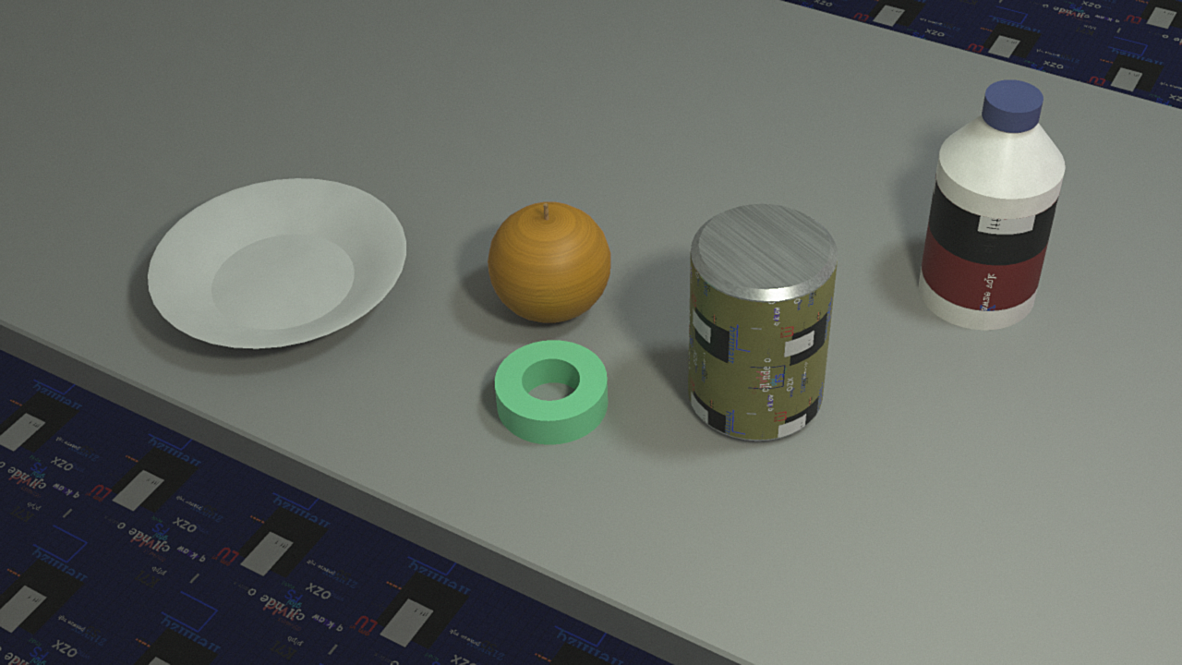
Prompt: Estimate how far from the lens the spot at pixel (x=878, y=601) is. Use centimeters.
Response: 74.6 cm.

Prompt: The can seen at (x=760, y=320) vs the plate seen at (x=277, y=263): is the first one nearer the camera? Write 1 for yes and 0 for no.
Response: 1

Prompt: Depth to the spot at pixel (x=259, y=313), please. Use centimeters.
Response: 90.3 cm.

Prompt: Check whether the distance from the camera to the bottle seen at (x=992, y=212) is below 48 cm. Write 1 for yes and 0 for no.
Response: 0

